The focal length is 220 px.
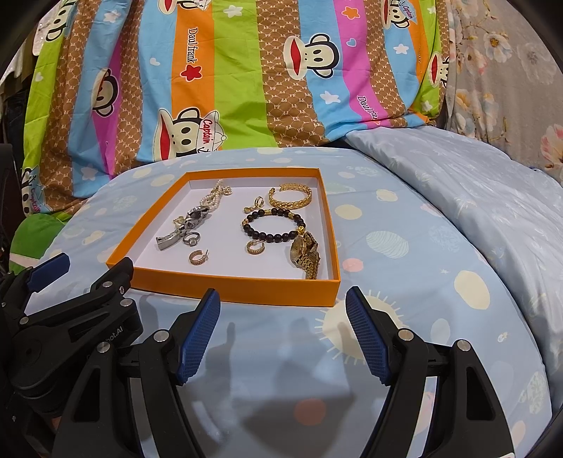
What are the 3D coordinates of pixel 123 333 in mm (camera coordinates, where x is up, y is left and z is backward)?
(-45, 76, -76)

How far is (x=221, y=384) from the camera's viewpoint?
11.4cm

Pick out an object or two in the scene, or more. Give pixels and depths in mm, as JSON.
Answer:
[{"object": "orange tray", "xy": [225, 292], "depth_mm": 155}]

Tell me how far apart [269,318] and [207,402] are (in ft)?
0.255

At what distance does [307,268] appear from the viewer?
186 millimetres

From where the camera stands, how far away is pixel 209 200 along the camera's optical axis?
0.285 meters

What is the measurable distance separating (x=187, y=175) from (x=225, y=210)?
106 mm

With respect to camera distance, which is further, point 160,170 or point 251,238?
point 160,170

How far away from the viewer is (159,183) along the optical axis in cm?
36.2

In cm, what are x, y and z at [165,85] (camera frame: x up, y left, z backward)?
(44.3, 34.2, -45.0)

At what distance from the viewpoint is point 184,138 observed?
503mm

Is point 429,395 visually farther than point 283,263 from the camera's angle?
No

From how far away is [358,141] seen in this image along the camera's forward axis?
1.563ft

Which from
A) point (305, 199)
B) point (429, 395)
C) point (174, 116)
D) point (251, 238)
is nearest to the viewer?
point (429, 395)

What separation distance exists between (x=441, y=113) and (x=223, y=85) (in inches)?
38.89

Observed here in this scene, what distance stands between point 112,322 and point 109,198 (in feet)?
1.304

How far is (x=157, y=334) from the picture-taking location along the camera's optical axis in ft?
0.225

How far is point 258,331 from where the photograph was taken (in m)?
0.146
